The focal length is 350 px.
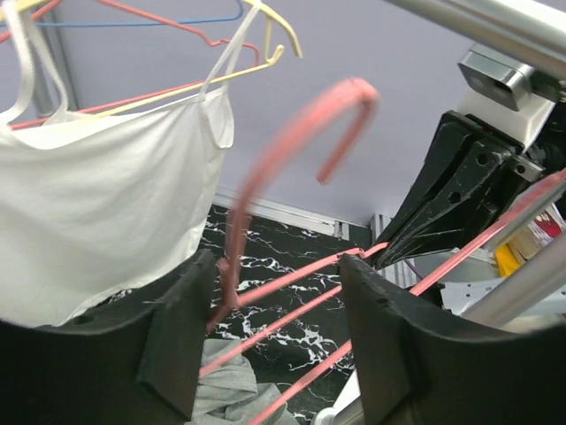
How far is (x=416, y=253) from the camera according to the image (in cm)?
28.9

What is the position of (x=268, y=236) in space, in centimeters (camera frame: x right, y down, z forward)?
(-3.4, 4.5, 74.0)

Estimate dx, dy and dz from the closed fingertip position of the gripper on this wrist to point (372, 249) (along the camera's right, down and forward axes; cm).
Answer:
(7.3, 0.8, 12.8)

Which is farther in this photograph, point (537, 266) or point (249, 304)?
point (249, 304)

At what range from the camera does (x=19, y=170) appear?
311mm

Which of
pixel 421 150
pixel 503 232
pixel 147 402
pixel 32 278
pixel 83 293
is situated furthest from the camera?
pixel 503 232

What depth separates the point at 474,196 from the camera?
0.256 meters

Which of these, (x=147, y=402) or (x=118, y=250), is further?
(x=118, y=250)

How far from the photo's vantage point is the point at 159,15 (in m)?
0.596

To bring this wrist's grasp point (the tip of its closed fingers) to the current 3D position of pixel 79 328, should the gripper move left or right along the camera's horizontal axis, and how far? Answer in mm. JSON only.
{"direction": "left", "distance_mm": 36}

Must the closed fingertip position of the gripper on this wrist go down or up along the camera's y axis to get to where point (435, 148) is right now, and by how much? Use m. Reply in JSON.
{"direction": "up", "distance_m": 0.072}

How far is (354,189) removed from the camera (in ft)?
2.675

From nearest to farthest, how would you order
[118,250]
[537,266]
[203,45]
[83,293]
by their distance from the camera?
[537,266] → [118,250] → [83,293] → [203,45]

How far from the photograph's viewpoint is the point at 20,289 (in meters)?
0.408

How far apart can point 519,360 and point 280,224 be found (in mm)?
727

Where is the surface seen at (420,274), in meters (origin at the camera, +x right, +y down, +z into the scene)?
(0.301, 0.128, 0.759)

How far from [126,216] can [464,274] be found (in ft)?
2.380

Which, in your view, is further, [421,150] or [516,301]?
[421,150]

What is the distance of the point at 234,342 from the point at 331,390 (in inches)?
7.27

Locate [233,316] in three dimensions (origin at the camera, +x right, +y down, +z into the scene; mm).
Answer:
(-89, 177, 607)

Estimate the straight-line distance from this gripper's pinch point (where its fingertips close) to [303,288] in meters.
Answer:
0.542

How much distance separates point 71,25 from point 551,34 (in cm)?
73.7

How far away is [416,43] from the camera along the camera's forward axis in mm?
566

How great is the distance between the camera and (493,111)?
241 mm

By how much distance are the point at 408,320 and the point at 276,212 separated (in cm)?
73.1

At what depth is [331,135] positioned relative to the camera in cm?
72.1

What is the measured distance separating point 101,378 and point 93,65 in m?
0.792
